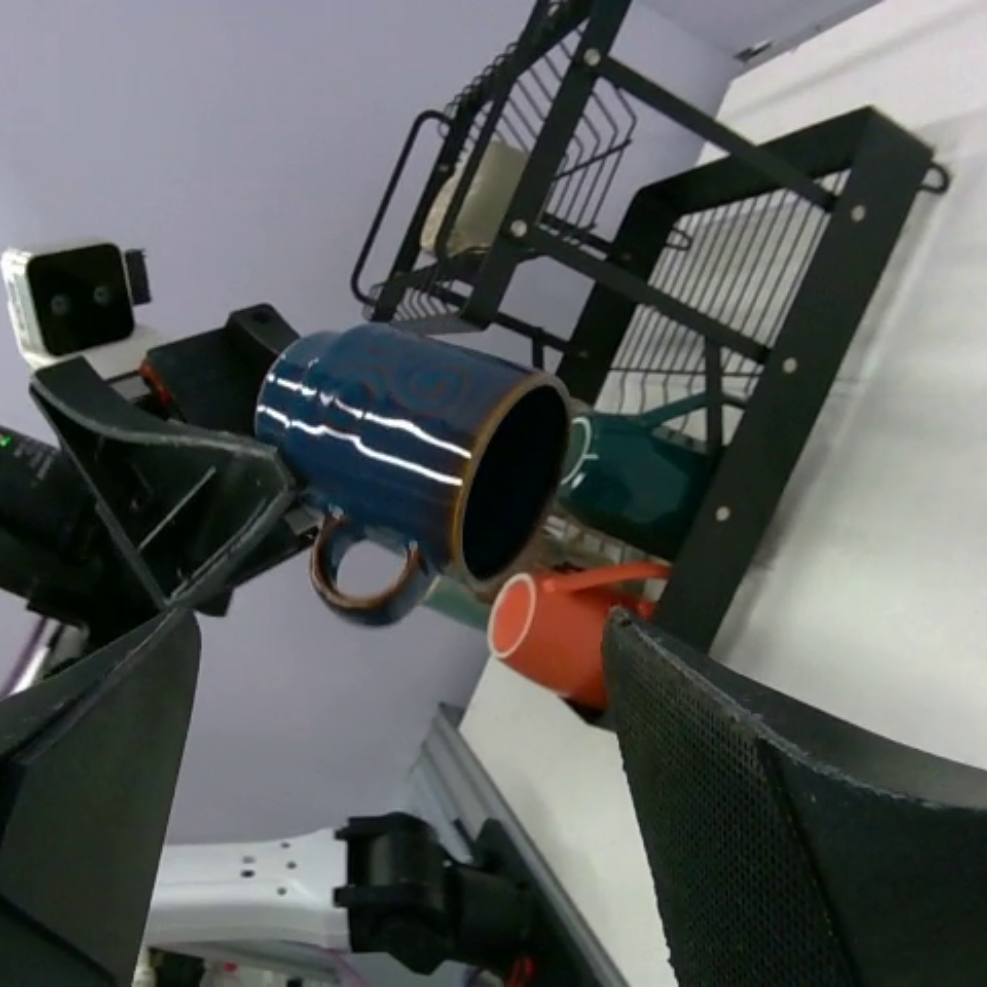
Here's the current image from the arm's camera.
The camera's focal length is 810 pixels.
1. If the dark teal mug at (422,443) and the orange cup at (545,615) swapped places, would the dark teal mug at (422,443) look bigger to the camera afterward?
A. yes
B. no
B
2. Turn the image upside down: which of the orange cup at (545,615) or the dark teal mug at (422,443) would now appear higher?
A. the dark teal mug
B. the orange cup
B
